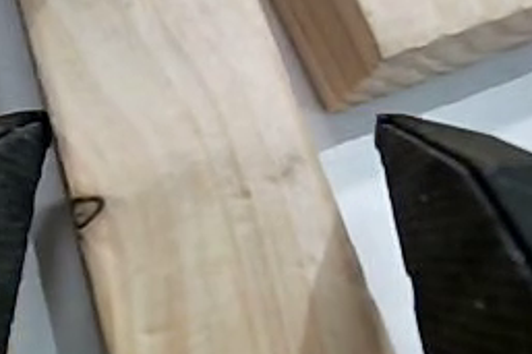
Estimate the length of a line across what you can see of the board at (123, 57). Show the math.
Physical size ~ 3.5 cm
Edges: (39, 80), (266, 21)
Size in the image = sqrt((266 - 39)**2 + (80 - 21)**2) = 235 px
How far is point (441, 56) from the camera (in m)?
0.113
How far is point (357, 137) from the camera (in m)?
0.120
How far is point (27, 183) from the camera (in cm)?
8.6
